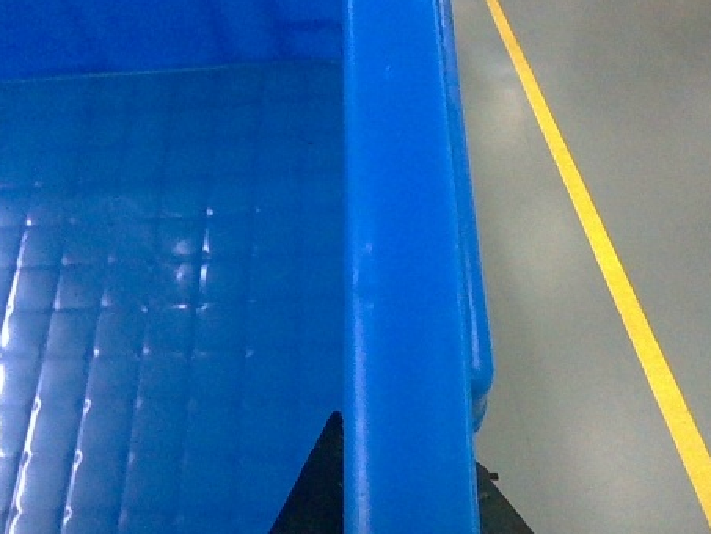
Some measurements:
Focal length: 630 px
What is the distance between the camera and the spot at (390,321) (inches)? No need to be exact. roughly 3 inches
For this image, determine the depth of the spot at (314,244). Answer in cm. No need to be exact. roughly 26 centimetres
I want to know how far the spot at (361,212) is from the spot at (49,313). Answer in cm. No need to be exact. roughly 22 centimetres
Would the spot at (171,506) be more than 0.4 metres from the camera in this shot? no
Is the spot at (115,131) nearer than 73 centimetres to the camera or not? yes
